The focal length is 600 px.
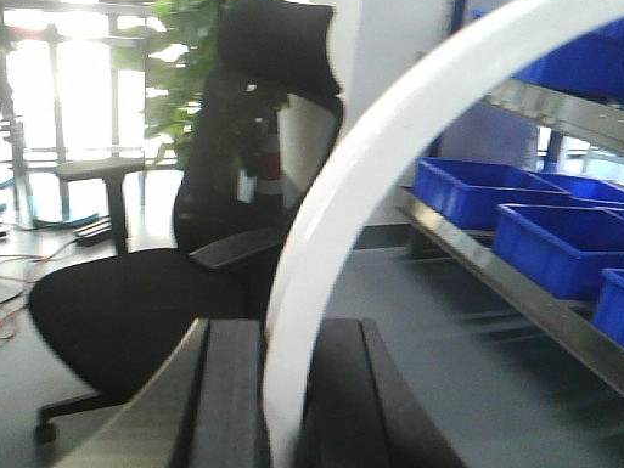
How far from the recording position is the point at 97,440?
3.01 inches

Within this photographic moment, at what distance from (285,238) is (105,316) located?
44.3cm

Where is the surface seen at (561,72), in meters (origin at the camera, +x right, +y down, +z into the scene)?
(0.677, -0.442, 1.669)

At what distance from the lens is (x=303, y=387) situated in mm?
90

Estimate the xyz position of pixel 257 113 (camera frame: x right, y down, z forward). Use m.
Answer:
(-0.138, -0.303, 1.493)

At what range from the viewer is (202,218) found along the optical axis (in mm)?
1595

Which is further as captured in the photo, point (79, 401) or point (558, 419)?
point (558, 419)

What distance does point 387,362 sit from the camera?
0.319 feet

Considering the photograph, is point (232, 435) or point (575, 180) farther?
point (575, 180)

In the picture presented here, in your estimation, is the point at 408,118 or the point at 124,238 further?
the point at 124,238

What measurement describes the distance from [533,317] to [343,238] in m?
1.782

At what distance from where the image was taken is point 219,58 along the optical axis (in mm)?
1545

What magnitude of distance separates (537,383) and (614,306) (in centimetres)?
48.5

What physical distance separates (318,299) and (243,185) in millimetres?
1456

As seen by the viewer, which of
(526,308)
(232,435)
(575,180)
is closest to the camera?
(232,435)

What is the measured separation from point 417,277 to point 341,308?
421mm

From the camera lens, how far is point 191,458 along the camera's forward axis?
0.076 metres

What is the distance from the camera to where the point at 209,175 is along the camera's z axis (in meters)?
1.573

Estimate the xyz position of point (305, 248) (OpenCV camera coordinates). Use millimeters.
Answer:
(-1, 2, 90)

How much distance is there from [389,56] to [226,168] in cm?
97.2

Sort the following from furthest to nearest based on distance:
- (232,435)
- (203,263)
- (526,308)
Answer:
(526,308), (203,263), (232,435)

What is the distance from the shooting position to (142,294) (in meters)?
1.401

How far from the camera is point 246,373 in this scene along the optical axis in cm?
9.0
